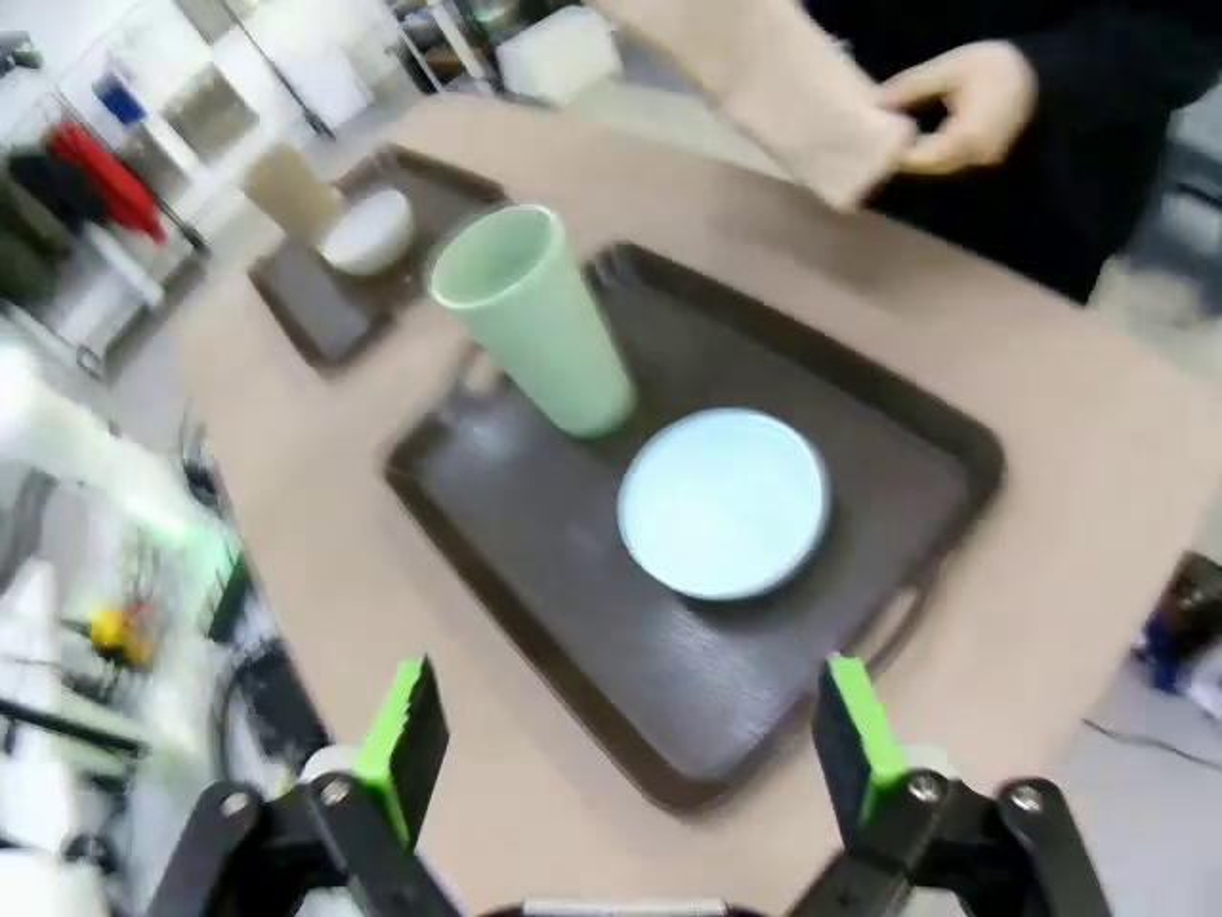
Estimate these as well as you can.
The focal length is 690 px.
Could you tell me the width of the green cup? A rough figure will do.
7 cm.
For a 23 cm opening, is the light blue bowl near 728,491 narrow enough?
Yes.
How far is the white bowl near 371,237 from where the picture was taken? A rough figure will do.
70 cm.
